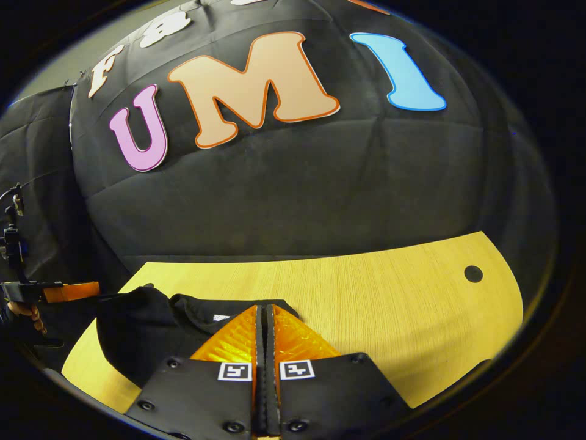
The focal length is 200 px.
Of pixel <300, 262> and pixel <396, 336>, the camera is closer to pixel <396, 336>.
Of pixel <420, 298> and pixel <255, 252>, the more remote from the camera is pixel <255, 252>.
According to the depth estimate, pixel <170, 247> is 61.3 centimeters from the camera.
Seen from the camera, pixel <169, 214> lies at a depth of 55.2 centimeters.
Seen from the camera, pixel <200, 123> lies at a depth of 40.5 centimeters.
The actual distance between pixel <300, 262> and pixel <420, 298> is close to 29.5 centimeters.
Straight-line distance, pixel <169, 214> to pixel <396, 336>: 68.6 centimeters.
